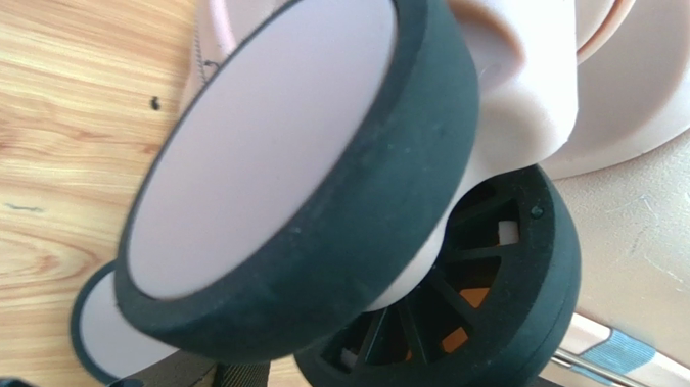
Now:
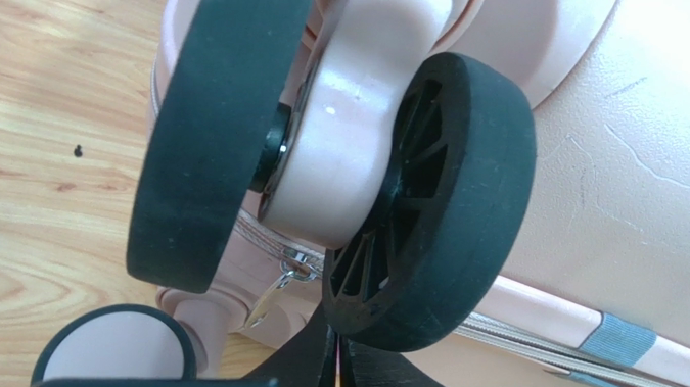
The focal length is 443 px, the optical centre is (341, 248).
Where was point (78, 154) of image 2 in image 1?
[155, 107]
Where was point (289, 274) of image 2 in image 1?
hidden
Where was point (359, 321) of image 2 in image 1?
on the gripper
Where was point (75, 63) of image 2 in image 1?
out of view
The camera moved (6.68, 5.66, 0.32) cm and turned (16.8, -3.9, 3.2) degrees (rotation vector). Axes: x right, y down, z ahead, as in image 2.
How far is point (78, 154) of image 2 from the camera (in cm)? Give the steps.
In image 1: (155, 107)
Lens distortion: small
Without the rotation = (155, 107) rotated by (-16.8, 3.9, -3.2) degrees = (193, 252)
Parallax in x = 193 - 78 = 115 px
Pixels from centre = 193 - 341 = -148 px
Depth = (focal length * move right - pixels from centre * move ahead) / parallax = (443 * 6.68 - (-148) * 0.32) / 115 = (2959.24 - (-47.36)) / 115 = 3006.6 / 115 = 26.1 cm
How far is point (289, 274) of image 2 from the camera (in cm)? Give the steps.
In image 1: hidden, so can't triangulate
Depth by eye ~ 15.0 cm
